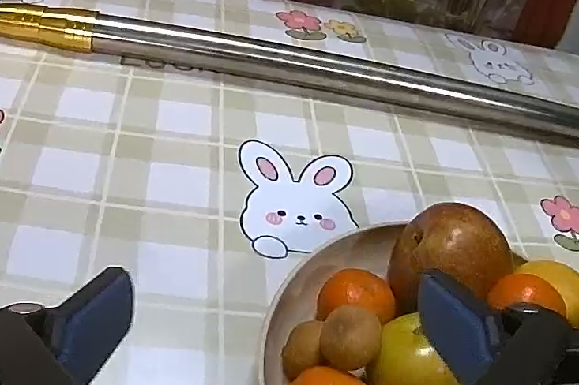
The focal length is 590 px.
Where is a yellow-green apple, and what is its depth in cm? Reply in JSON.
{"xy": [410, 364], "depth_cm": 21.1}
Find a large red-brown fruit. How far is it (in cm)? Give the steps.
Pixel: (449, 250)
Endpoints: (388, 263), (508, 242)
Apparent size = sqrt((508 - 388)**2 + (263 - 242)**2) = 122 px
Actual size ~ 5.6 cm
Depth = focal length * actual size / apparent size = 590 * 5.6 / 122 = 27.1 cm
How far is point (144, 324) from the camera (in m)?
0.25
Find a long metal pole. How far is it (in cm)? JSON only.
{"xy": [365, 79], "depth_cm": 40.8}
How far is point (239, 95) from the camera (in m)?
0.39
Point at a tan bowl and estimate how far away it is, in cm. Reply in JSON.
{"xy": [278, 319], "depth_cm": 24.3}
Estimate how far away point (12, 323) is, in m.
0.09
